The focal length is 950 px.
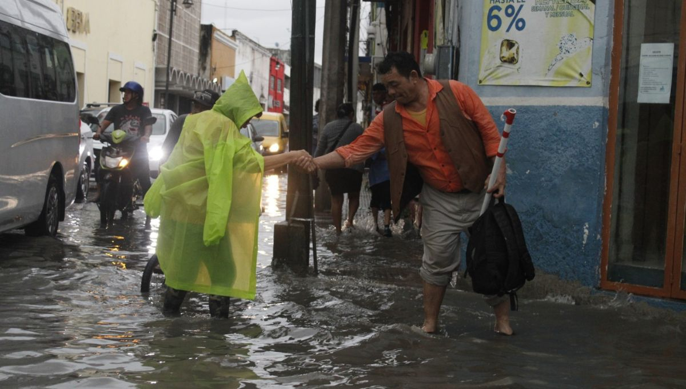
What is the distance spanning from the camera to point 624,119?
716cm

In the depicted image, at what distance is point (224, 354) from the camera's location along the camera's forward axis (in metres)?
5.27

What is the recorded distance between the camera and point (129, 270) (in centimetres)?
832

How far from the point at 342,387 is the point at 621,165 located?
3512 mm

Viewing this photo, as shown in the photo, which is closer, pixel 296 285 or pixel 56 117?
pixel 296 285

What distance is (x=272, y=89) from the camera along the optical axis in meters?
75.5

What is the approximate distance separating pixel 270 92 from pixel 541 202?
67610 millimetres

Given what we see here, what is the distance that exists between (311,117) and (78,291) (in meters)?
2.57

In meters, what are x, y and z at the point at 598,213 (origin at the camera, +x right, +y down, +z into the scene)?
(1.92, 0.14, 7.17)

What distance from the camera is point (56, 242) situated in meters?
9.70

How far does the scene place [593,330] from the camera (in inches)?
250

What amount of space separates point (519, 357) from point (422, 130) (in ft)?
4.90

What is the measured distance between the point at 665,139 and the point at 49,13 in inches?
251

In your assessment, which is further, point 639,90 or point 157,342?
point 639,90

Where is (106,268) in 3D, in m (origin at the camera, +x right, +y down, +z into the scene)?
(-2.08, 0.65, 8.34)

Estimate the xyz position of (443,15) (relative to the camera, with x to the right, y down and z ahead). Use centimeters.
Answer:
(102, -181, 965)

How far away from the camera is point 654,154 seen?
7086mm

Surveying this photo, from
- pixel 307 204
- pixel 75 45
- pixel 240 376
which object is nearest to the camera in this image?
pixel 240 376

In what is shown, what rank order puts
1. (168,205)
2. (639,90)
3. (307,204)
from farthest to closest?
1. (307,204)
2. (639,90)
3. (168,205)

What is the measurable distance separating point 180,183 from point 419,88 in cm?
157

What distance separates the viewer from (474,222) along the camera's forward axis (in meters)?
5.91

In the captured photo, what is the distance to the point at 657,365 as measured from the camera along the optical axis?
5.32 metres

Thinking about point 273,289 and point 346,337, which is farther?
point 273,289
